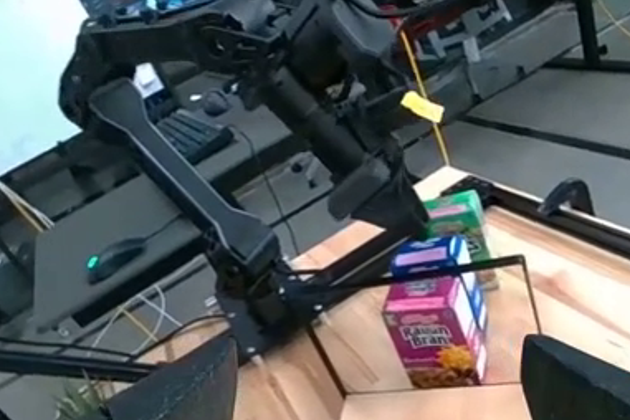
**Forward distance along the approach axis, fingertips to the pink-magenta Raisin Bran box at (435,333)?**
35.8 cm

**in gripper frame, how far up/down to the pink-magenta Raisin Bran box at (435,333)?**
Down by 18.3 cm

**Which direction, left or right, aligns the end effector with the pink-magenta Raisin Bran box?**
Right

